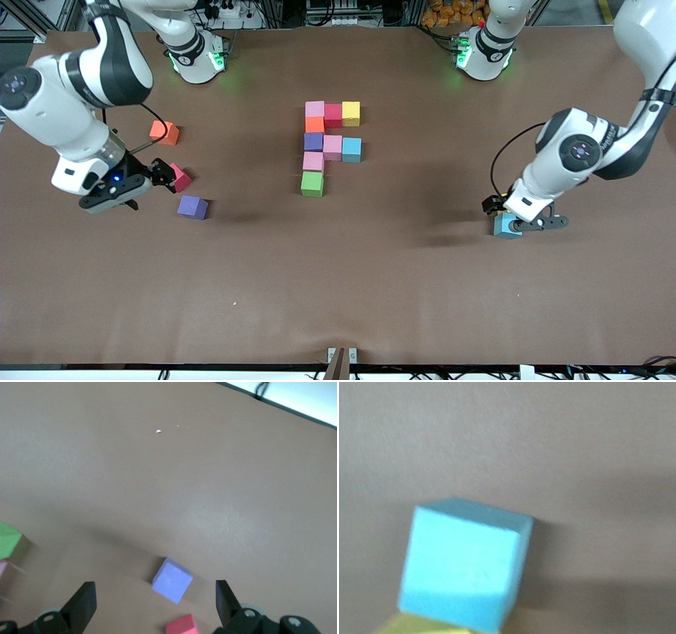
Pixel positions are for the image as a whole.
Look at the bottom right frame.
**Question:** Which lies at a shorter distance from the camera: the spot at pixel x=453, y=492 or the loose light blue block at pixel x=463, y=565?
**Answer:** the loose light blue block at pixel x=463, y=565

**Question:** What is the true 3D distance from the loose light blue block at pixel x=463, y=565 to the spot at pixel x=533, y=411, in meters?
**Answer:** 0.112 meters

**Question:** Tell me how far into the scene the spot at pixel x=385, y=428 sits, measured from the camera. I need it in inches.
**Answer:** 11.6 inches

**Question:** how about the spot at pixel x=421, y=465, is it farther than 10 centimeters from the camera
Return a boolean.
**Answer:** true

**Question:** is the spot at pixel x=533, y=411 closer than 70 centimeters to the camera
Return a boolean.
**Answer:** true

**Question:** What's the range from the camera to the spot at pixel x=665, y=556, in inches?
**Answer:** 10.6 inches

